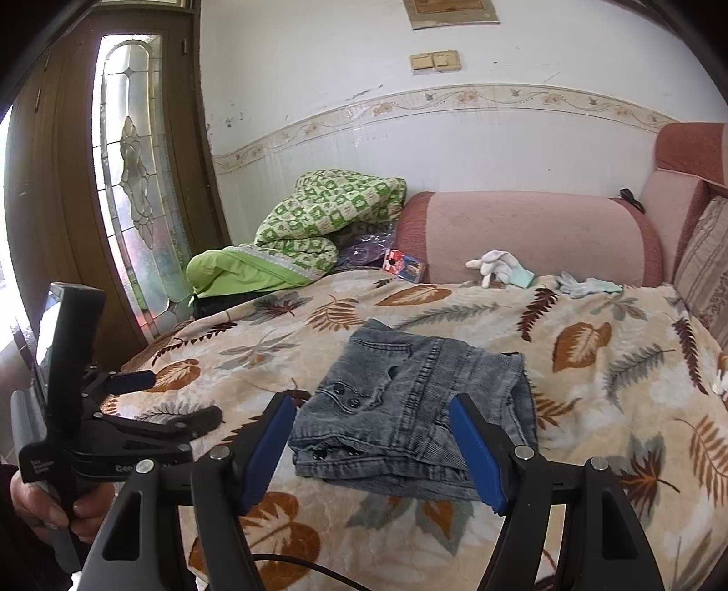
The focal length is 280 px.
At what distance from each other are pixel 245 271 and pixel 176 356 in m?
0.29

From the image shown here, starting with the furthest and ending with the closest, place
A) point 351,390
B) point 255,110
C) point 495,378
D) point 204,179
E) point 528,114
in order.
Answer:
point 204,179 → point 255,110 → point 528,114 → point 351,390 → point 495,378

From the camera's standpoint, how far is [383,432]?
0.22 m

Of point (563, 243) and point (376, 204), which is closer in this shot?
point (563, 243)

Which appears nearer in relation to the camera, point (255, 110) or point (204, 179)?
point (255, 110)

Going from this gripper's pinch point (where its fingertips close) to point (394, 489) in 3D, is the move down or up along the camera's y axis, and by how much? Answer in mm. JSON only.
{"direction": "down", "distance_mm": 120}

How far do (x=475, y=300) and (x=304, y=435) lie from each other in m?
0.45

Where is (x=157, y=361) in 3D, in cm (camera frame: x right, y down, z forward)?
(-48.1, 9.3, 49.5)

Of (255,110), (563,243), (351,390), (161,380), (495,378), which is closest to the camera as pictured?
(495,378)

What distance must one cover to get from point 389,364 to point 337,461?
155mm

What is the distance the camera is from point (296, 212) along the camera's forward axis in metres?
0.74

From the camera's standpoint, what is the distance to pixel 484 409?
24.9 centimetres

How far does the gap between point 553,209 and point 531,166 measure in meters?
0.27

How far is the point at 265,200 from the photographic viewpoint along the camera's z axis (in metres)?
1.14

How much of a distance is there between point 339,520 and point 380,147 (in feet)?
3.43

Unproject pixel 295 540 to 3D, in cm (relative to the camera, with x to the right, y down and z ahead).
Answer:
(-6.8, 20.0, 19.0)

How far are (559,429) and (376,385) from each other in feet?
0.74

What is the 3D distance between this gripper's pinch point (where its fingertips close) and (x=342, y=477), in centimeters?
14.1

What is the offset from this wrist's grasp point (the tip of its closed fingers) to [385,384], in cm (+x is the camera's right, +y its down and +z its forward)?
(1.7, 3.5, 17.9)

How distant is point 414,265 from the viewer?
2.317 ft

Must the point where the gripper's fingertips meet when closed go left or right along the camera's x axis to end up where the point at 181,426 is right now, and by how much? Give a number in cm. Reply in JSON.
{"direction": "left", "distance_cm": 12.0}

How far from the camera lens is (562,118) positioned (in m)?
0.57

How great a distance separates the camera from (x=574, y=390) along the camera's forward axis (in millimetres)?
287

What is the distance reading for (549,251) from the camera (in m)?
0.57

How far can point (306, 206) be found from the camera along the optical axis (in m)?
0.74

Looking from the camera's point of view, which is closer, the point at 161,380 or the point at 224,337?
the point at 161,380

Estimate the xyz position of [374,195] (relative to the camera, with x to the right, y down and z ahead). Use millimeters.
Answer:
(15, -348, 724)
